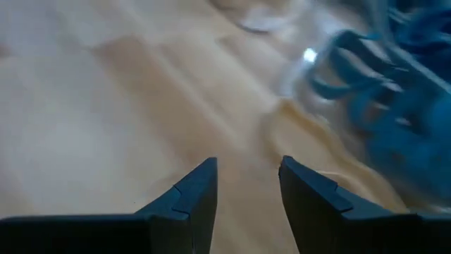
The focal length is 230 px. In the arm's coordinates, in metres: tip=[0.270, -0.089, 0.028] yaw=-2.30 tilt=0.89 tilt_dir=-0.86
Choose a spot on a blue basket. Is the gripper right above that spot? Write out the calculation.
Blue basket: at (409, 148)
Where the gripper would land: (235, 188)
Error right in the image ≈ 0.119 m
Error up in the image ≈ 0.029 m
Image right, in the arm's axes = (cos(yaw), sin(yaw)) = (cos(-2.30), sin(-2.30)) = (-0.666, -0.746)
Image up, in the arm's axes = (-sin(yaw), cos(yaw)) = (0.746, -0.666)
Move = error right × image right + error up × image up = 0.119 × (-0.666, -0.746) + 0.029 × (0.746, -0.666) = (-0.058, -0.108) m
Target = tip + move = (0.270, -0.089) + (-0.058, -0.108) = (0.212, -0.197) m
Distance to move = √((-0.058)² + (-0.108)²) = 0.123 m
Lined up (within 0.02 m)? 0.123 ≥ 0.02, so no
